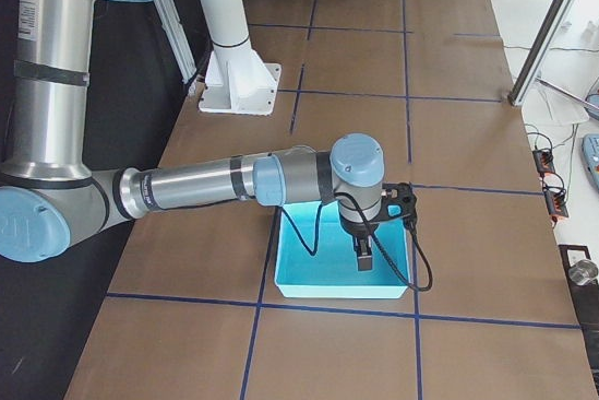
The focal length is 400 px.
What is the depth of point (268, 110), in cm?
141.1
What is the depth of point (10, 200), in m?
0.551
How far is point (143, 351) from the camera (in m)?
0.960
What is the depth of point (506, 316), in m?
1.007
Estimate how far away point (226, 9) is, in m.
1.178
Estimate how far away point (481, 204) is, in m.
1.197
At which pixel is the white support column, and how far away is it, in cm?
(237, 80), 137.1 cm
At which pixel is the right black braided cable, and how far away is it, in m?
(312, 250), 1.104 m
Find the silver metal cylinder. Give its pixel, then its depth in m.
(585, 271), 1.090 m
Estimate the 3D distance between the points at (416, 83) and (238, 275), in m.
0.952
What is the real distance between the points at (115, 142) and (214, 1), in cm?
50.3
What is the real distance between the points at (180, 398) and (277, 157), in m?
0.650
